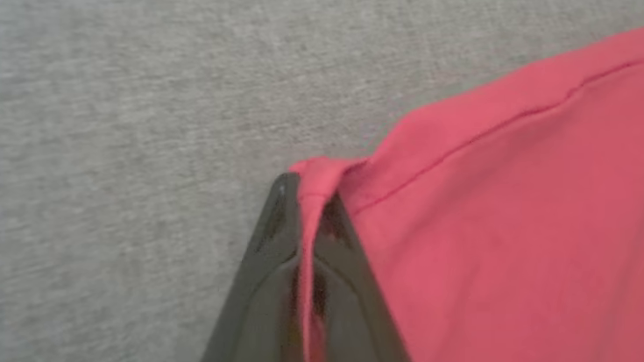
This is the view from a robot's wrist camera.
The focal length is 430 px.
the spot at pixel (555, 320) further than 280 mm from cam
No
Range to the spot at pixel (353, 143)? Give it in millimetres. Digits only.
106
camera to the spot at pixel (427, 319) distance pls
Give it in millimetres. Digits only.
103
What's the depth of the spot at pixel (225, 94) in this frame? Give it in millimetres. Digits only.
97
